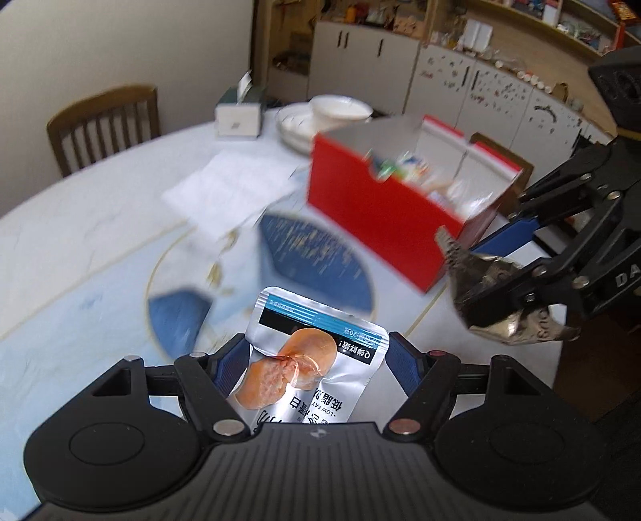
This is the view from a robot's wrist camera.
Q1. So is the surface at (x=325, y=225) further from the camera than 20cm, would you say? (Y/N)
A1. Y

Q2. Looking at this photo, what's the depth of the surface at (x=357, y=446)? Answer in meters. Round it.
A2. 0.05m

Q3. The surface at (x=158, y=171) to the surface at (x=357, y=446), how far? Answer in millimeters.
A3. 511mm

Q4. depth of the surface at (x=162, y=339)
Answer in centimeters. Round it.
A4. 25cm

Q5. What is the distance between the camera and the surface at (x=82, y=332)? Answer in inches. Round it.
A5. 9in

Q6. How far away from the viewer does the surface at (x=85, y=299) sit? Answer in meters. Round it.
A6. 0.26m

